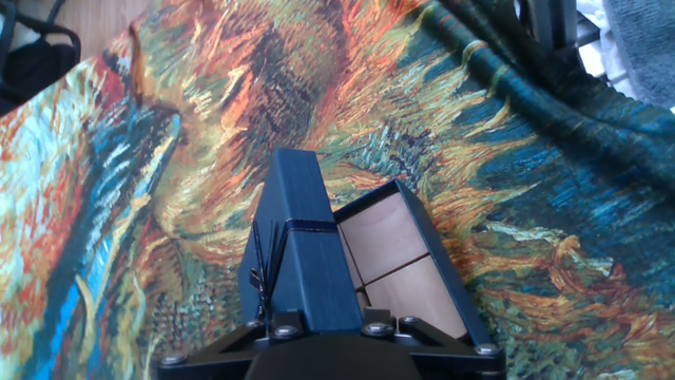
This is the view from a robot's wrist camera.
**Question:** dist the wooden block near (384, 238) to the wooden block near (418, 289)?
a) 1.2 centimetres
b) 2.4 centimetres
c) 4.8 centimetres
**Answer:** c) 4.8 centimetres

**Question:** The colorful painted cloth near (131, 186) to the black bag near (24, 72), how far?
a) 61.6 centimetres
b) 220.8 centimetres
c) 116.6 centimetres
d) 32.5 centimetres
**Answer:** c) 116.6 centimetres

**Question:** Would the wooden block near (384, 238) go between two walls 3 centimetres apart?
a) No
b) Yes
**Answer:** a) No

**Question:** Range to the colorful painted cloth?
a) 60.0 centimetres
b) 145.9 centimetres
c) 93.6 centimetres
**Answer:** a) 60.0 centimetres

